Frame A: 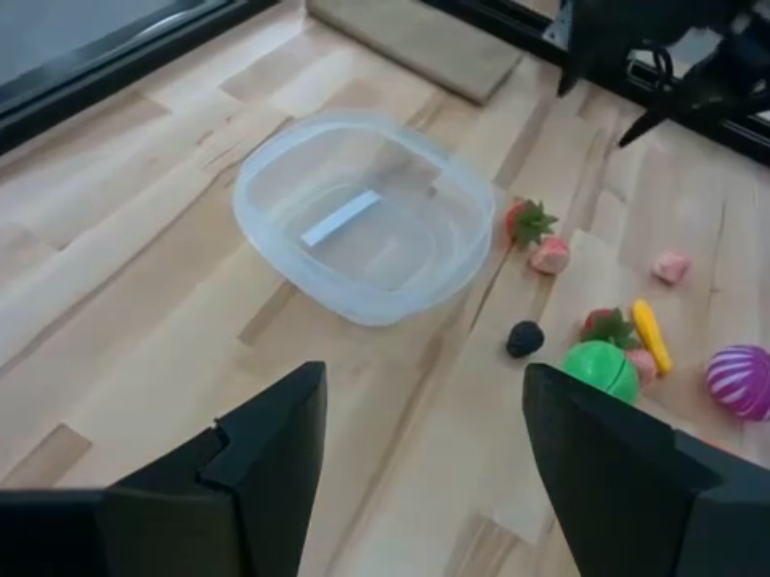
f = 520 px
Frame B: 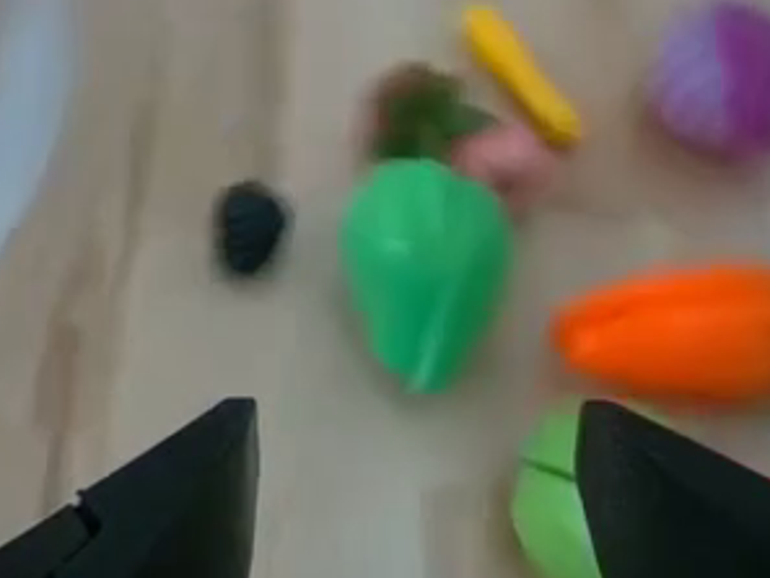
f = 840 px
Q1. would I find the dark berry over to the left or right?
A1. left

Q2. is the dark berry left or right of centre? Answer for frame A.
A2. right

